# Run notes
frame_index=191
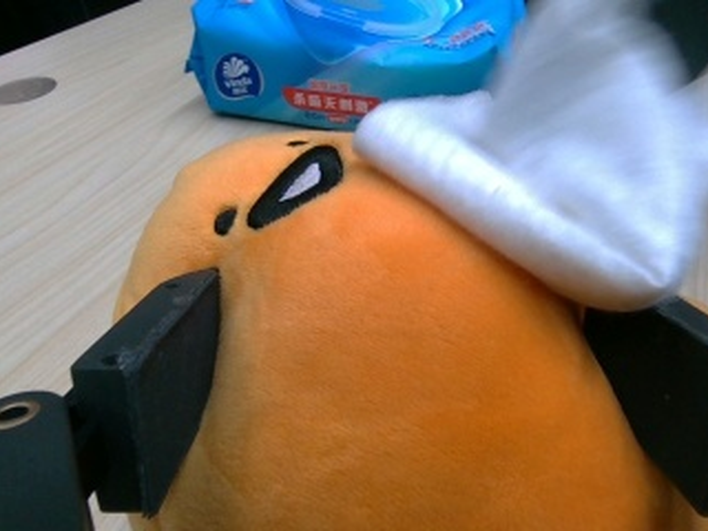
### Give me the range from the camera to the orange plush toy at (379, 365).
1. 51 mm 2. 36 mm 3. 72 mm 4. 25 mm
3. 72 mm

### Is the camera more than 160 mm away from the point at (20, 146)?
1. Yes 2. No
1. Yes

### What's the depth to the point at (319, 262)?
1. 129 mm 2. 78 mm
2. 78 mm

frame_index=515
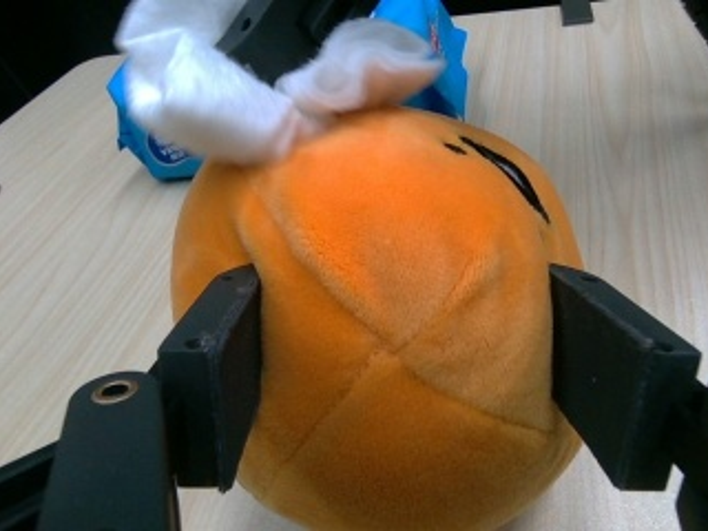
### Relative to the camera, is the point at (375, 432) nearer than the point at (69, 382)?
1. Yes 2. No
1. Yes

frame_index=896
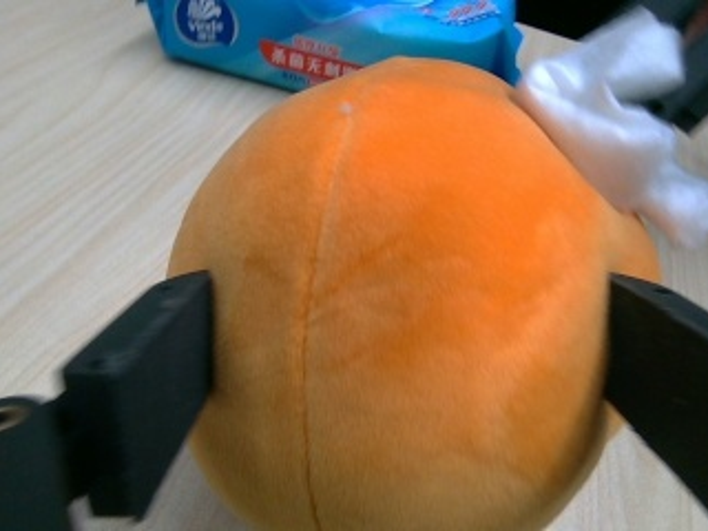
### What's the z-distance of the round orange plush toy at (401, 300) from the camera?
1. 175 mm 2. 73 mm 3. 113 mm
2. 73 mm

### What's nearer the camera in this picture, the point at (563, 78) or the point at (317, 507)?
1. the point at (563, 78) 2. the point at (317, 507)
2. the point at (317, 507)

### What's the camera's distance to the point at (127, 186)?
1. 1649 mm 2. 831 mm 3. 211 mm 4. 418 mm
3. 211 mm

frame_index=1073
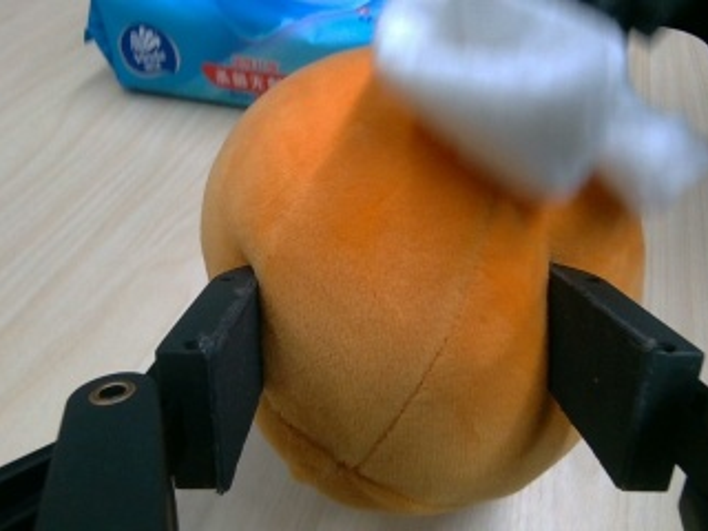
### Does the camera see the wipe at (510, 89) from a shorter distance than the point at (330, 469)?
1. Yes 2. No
1. Yes

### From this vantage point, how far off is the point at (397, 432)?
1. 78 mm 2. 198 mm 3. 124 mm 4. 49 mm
1. 78 mm

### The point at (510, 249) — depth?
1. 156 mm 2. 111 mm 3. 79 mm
3. 79 mm

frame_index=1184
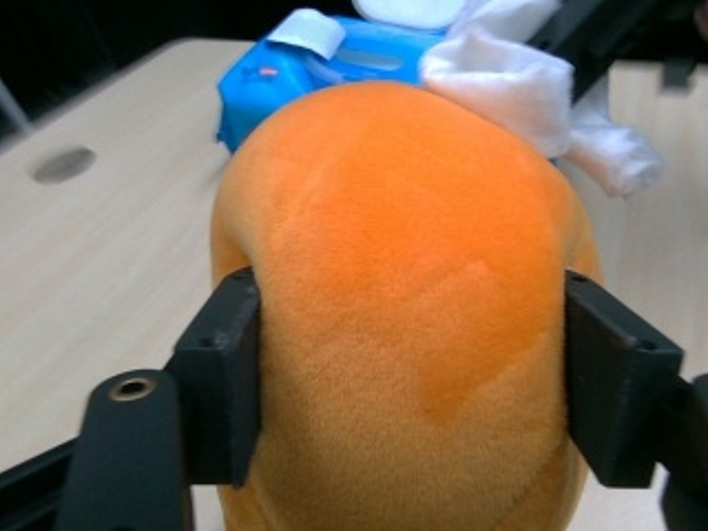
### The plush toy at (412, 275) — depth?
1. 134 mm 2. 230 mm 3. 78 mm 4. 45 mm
3. 78 mm

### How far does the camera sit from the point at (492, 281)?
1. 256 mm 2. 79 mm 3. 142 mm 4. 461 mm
2. 79 mm

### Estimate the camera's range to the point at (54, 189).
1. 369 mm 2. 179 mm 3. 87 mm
1. 369 mm

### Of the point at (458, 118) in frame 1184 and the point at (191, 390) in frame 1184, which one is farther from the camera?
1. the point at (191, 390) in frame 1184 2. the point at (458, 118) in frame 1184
2. the point at (458, 118) in frame 1184

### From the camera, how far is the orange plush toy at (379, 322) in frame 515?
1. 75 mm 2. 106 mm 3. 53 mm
1. 75 mm

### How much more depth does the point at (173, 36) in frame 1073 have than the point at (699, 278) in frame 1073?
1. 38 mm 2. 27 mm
1. 38 mm

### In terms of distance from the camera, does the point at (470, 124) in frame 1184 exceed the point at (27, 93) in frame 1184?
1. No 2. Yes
1. No

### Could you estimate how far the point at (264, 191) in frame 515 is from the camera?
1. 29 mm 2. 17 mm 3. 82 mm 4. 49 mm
3. 82 mm

